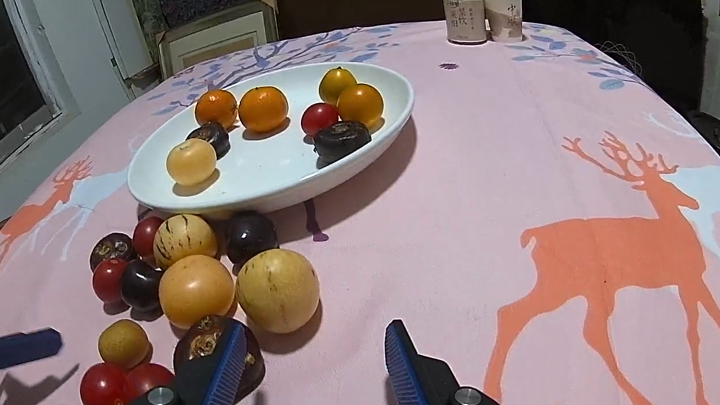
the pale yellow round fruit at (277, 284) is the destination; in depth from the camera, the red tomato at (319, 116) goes closer
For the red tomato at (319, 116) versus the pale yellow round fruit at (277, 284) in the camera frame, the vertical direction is up.
